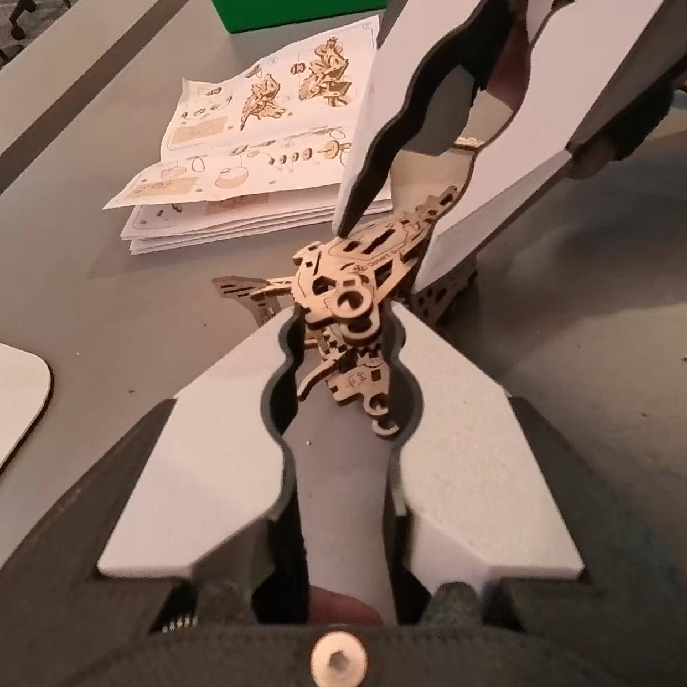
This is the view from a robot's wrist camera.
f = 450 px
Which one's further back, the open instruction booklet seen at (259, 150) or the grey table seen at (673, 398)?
the open instruction booklet

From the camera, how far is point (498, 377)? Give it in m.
around 0.184 metres

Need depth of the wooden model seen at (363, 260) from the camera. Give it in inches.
around 6.4 inches

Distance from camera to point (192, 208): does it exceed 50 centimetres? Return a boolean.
false

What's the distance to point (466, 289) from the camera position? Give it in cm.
around 21.0 centimetres

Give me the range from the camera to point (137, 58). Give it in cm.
around 43.1 centimetres

